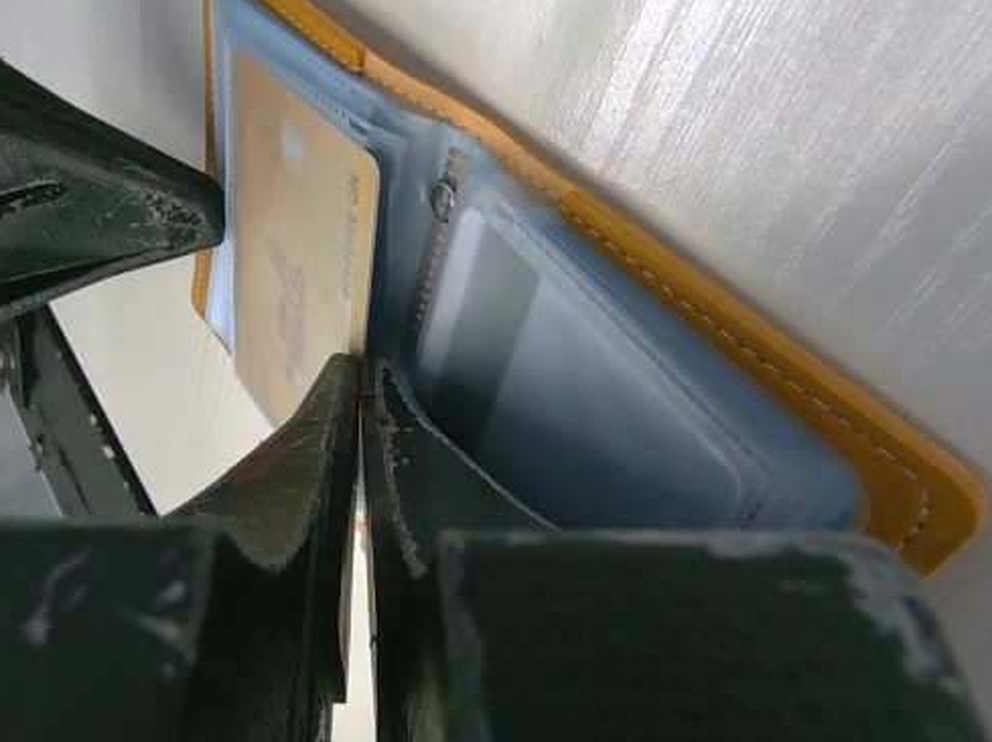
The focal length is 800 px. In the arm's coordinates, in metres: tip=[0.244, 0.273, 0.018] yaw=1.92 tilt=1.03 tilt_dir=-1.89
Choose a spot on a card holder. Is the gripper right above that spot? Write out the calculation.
Card holder: at (611, 386)
Going straight down, the gripper lands at: (396, 359)
Error right in the image ≈ 0.057 m
Error up in the image ≈ 0.021 m (measured in the arm's xy plane; from this camera angle, the point appears below the landing spot)
Image right, in the arm's axes = (cos(yaw), sin(yaw)) = (cos(1.92), sin(1.92)) = (-0.342, 0.940)
Image up, in the arm's axes = (-sin(yaw), cos(yaw)) = (-0.940, -0.342)
Move = error right × image right + error up × image up = 0.057 × (-0.342, 0.940) + 0.021 × (-0.940, -0.342) = (-0.039, 0.046) m
Target = tip + move = (0.244, 0.273) + (-0.039, 0.046) = (0.205, 0.319) m
Distance to move = √((-0.039)² + 0.046²) = 0.060 m
Lined up (within 0.02 m)? 0.060 ≥ 0.02, so no
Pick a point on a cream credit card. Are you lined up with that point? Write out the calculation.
Cream credit card: at (305, 183)
Going straight down, the gripper lands at: (396, 359)
Error right in the image ≈ -0.012 m
Error up in the image ≈ 0.034 m
Image right, in the arm's axes = (cos(yaw), sin(yaw)) = (cos(1.92), sin(1.92)) = (-0.342, 0.940)
Image up, in the arm's axes = (-sin(yaw), cos(yaw)) = (-0.940, -0.342)
Move = error right × image right + error up × image up = -0.012 × (-0.342, 0.940) + 0.034 × (-0.940, -0.342) = (-0.028, -0.023) m
Target = tip + move = (0.244, 0.273) + (-0.028, -0.023) = (0.216, 0.250) m
Distance to move = √((-0.028)² + (-0.023)²) = 0.036 m
Lined up (within 0.02 m)? 0.036 ≥ 0.02, so no
